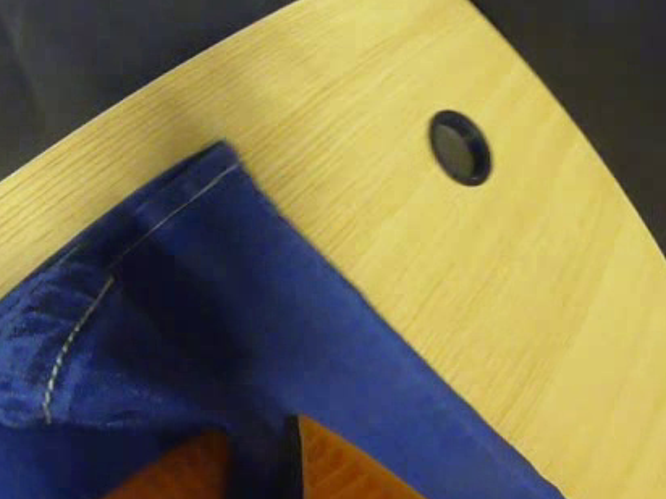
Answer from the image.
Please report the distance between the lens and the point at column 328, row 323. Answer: 27.1 cm
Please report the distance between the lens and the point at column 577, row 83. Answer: 40.4 cm
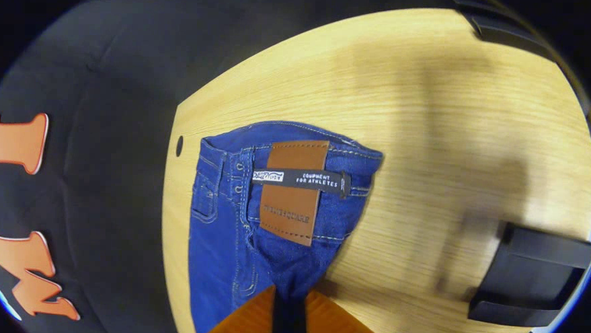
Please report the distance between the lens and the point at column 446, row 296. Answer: 7.3 cm
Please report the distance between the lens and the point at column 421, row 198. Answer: 10.0 cm
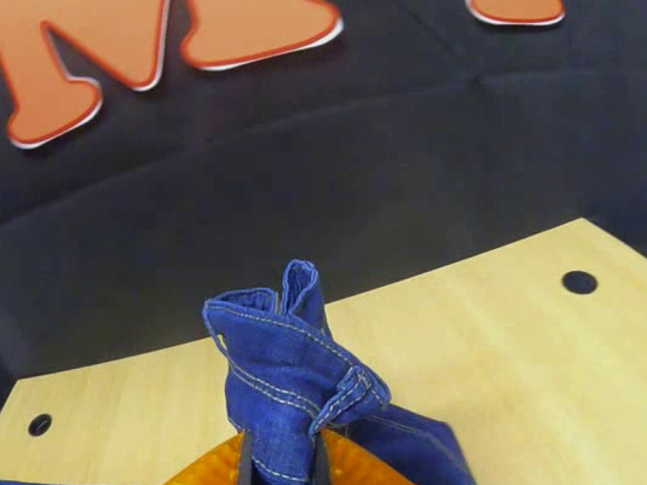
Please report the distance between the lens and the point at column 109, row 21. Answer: 28.5 cm
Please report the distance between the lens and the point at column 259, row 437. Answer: 11.7 cm
